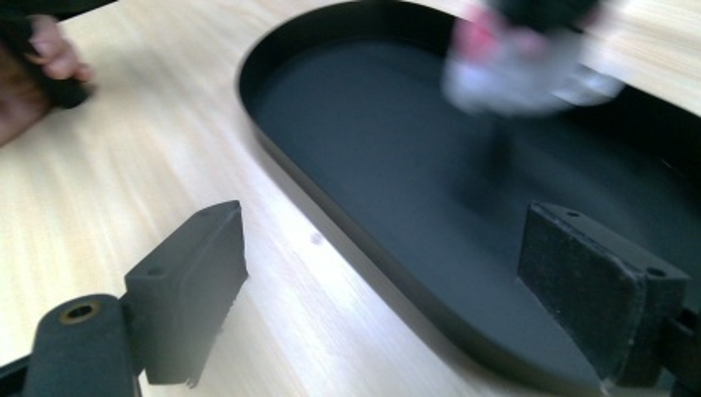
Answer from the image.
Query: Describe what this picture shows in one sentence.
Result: A close-up from a gripper's camera shows two dark jaws over a pale wooden surface with a black, rounded tray on it, a blurred white and pink object above the tray, and part of a hand at the upper left.
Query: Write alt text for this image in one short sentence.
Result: Dark gripper jaws near a black tray on a light wooden table, with a blurry white and pink item above it.
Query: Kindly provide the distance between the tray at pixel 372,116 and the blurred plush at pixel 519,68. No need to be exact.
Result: 0.10 m.
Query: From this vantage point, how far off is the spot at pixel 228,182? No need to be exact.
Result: 0.21 m.
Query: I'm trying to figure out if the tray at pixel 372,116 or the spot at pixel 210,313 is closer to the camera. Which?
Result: The spot at pixel 210,313.
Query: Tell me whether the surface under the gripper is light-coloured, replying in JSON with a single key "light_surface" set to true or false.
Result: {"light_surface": true}
